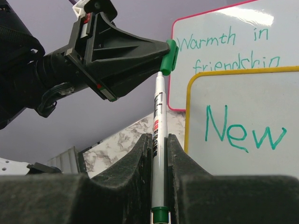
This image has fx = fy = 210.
point <281, 97> distance from lens - 215 mm
closest between the cap at pixel <170, 56> and the white marker at pixel <158, 116> - the white marker
distance from the whiteboard at pixel <275, 92> to point <243, 76> - 41 mm
range the white marker at pixel <158, 116> to the cap at pixel <170, 56> - 77 mm
camera depth of the whiteboard at pixel <275, 92> - 219 mm
